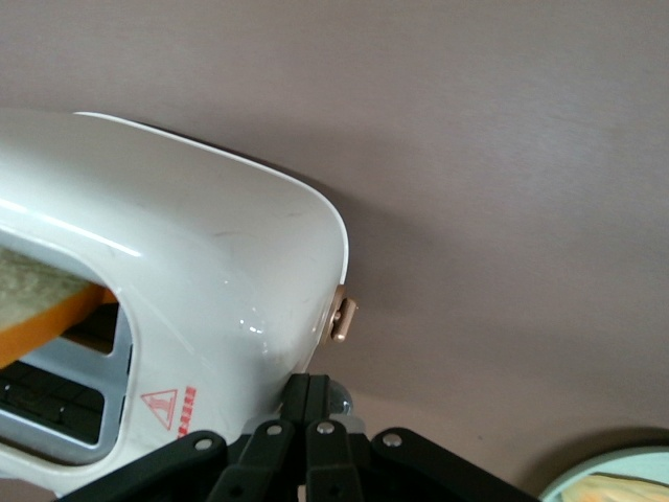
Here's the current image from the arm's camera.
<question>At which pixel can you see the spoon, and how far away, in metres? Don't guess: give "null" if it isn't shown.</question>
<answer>null</answer>
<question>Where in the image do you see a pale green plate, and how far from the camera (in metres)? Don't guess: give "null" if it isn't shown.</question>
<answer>619,470, 0.297 meters</answer>
